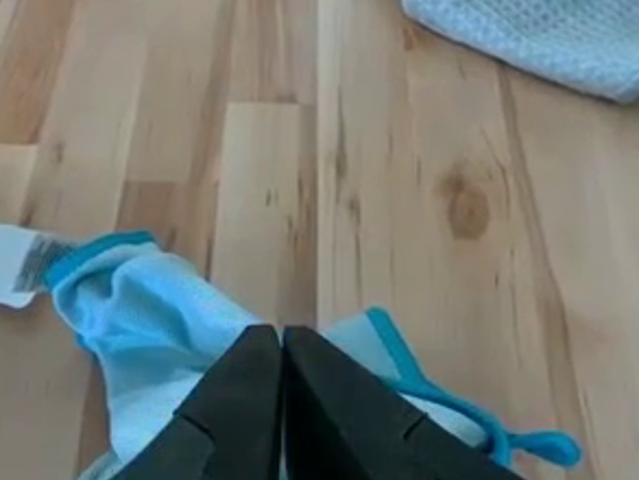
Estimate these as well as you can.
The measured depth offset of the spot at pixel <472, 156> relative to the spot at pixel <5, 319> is 62 millimetres.
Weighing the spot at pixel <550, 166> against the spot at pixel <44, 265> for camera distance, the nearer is the spot at pixel <44, 265>.
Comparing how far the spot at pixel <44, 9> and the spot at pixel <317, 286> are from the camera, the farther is the spot at pixel <44, 9>.
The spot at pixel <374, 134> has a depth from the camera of 340 millimetres.
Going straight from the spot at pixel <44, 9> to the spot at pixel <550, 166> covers 273 millimetres.
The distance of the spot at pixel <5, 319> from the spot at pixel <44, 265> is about 66 millimetres.
